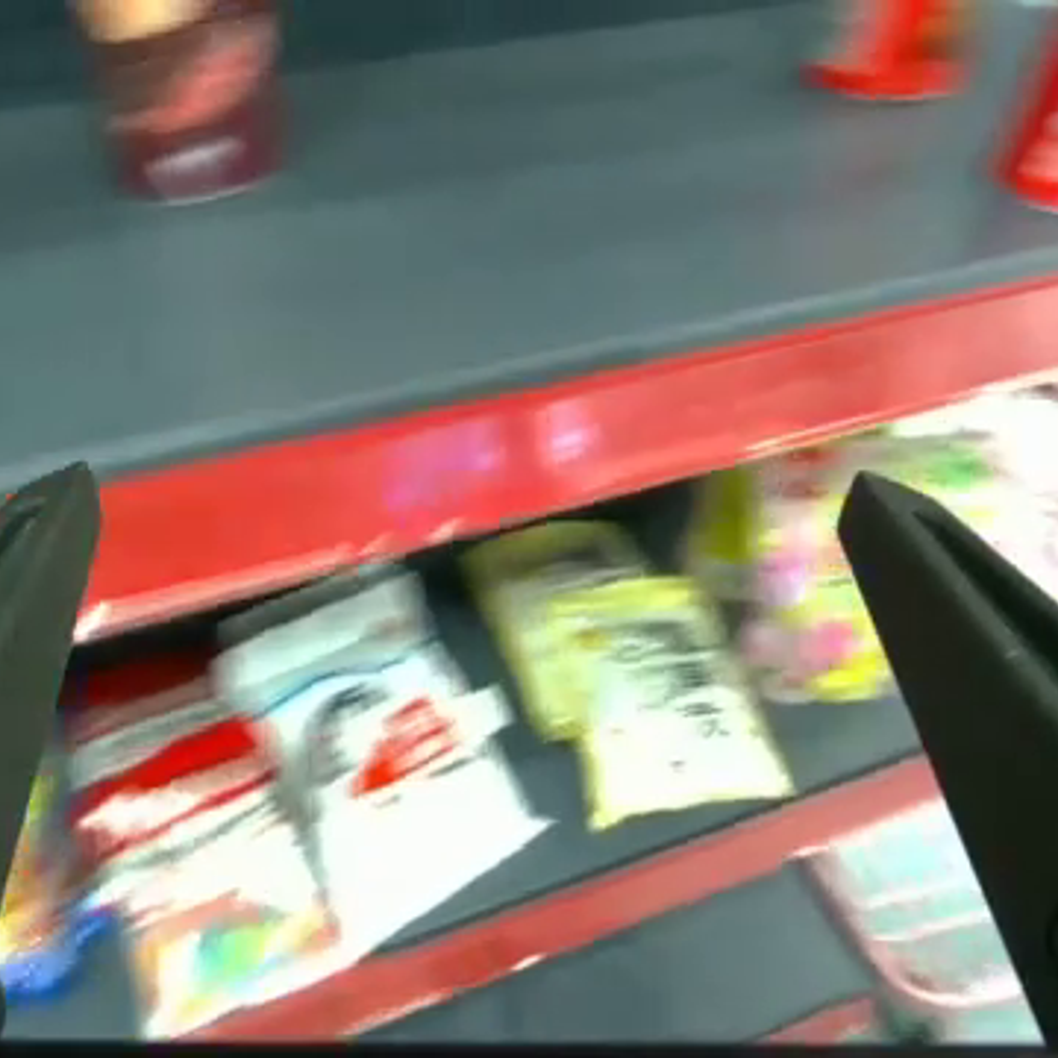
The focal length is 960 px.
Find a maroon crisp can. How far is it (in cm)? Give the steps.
Pixel: (180, 48)
Edge pixels: (107, 101), (277, 101)
Size in pixels = 277 - 107 = 170 px
Real size ~ 6.7 cm
Distance = focal length * real size / size in pixels = 960 * 6.7 / 170 = 37.8 cm
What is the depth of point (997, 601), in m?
0.106
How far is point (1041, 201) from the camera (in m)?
0.380
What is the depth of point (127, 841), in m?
0.595
